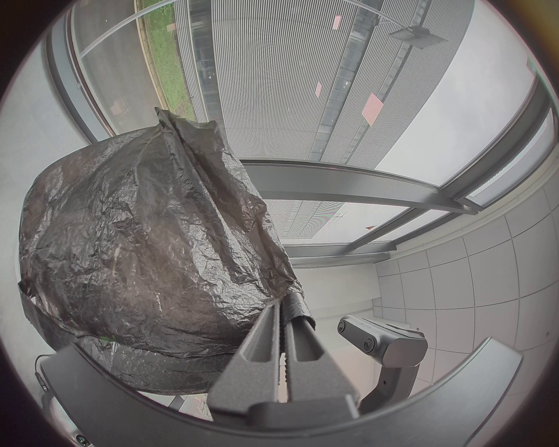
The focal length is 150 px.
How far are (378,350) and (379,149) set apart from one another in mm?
767

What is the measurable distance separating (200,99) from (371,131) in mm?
646

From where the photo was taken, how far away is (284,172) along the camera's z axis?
63.0 centimetres

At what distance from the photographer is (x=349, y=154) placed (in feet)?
2.034

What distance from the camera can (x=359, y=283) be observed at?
2.593 m

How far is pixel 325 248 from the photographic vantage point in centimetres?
216.8

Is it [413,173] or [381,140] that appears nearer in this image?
[381,140]

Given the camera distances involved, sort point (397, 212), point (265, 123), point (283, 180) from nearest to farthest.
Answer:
point (265, 123)
point (283, 180)
point (397, 212)

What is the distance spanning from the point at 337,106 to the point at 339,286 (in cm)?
278.1

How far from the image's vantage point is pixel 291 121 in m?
0.475

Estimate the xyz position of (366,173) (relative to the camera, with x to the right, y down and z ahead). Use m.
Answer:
(0.447, -0.262, 0.688)

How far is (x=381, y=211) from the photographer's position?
3.897 ft

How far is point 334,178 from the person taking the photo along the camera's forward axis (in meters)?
0.646

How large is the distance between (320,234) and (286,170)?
3.950 ft

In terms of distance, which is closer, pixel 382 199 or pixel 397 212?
pixel 382 199

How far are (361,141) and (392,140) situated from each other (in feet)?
0.621

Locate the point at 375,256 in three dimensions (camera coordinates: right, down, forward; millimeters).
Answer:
(1726, 578, 2407)

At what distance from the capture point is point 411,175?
716 mm

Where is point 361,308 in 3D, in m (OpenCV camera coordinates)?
(1.691, 1.722, 2.621)

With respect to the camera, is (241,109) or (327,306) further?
(327,306)

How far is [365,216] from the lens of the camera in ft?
4.206

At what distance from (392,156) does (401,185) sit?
19.1cm

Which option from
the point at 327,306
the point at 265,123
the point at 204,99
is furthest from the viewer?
the point at 327,306
